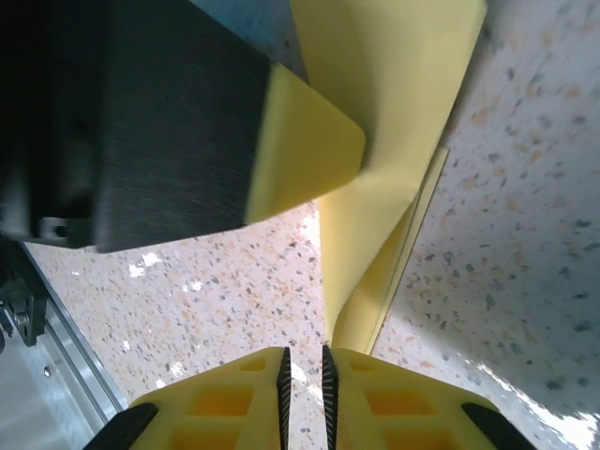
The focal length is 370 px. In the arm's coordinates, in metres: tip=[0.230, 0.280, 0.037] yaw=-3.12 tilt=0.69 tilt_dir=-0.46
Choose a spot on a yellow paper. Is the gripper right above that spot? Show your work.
Yellow paper: pixel (388, 60)
Going straight down, the gripper lands at: (362, 324)
Gap right in the picture ≈ 0.008 m
Gap up in the picture ≈ 0.078 m
Picture right, in the arm's axes = (cos(yaw), sin(yaw)) = (cos(-3.12), sin(-3.12)) = (-1.000, -0.022)
Picture up, in the arm's axes = (-sin(yaw), cos(yaw)) = (0.022, -1.000)
Move = gap right × picture right + gap up × picture up = 0.008 × (-1.000, -0.022) + 0.078 × (0.022, -1.000) = (-0.006, -0.078) m
New position = tip + move = (0.230, 0.280) + (-0.006, -0.078) = (0.224, 0.202) m
Distance to move = √((-0.006)² + (-0.078)²) = 0.078 m
Lined up (within 0.02 m)? 0.078 ≥ 0.02, so no
